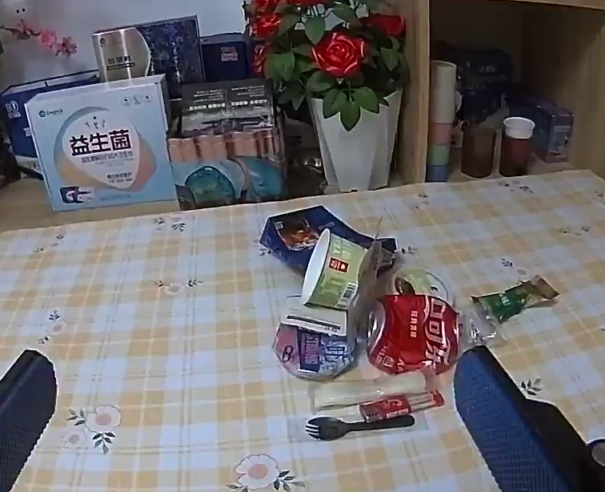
Looking at this photo, what's the depth of the spot at pixel (82, 118)?
Looks like 82.3 centimetres.

Looking at this photo, what's the depth of the spot at pixel (322, 136)?
Looks like 86.9 centimetres.

Looking at this photo, what's the depth of the spot at pixel (282, 90)?
Looks like 94.2 centimetres.

Looking at this photo, what's the depth of the spot at pixel (527, 297)?
Looks like 57.2 centimetres.

Looking at this photo, what's the depth of the spot at pixel (458, 260)?
Looks like 68.4 centimetres.

Looking at this photo, what's the depth of the spot at pixel (181, 217)?
Looks like 81.8 centimetres.

distance camera the spot at pixel (117, 65)
Depth: 88.5 centimetres.

